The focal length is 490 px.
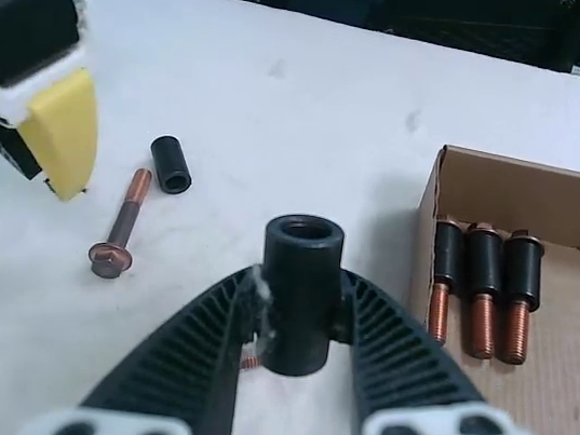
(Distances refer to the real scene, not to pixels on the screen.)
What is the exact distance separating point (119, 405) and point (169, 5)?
413 mm

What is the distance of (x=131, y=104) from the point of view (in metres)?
0.337

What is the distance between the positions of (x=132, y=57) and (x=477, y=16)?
0.420 meters

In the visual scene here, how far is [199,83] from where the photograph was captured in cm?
35.8

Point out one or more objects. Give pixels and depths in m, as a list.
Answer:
- cardboard box (542, 196): 0.253 m
- upright sleeve (304, 249): 0.118 m

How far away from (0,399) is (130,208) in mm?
106

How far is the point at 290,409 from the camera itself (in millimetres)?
211

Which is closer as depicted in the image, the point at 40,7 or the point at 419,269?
the point at 40,7

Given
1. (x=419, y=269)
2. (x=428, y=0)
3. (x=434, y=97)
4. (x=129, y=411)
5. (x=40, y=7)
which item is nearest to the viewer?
(x=129, y=411)

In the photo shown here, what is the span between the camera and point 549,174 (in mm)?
243

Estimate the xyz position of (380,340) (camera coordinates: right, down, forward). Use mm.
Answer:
(19, 26, 103)

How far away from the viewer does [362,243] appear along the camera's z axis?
0.272 meters

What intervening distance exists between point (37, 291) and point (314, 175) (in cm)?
16.3

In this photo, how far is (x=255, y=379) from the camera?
8.62 inches

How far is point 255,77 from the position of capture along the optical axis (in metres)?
0.368

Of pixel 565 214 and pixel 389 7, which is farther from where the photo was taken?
pixel 389 7

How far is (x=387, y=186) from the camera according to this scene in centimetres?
30.3

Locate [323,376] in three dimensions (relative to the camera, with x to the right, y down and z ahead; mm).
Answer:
(15, 71, 222)
